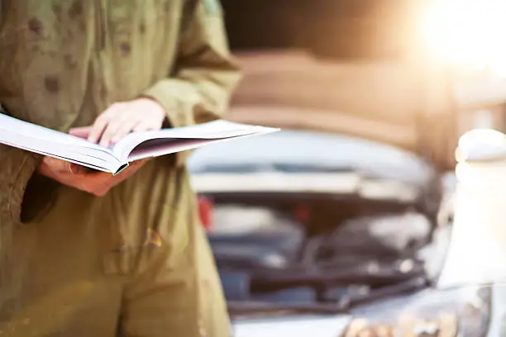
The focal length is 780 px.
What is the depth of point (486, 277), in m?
3.102
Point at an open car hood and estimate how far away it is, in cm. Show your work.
Pixel: (352, 100)
Endpoints: (241, 82), (455, 118)
Size in pixels = √((455 − 241)² + (118 − 82)²) = 217 px
True size ≈ 95.0 cm
Distance = focal length × true size / size in pixels = 780 × 95.0 / 217 = 341.5 cm
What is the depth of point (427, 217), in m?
3.270
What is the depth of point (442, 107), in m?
3.384
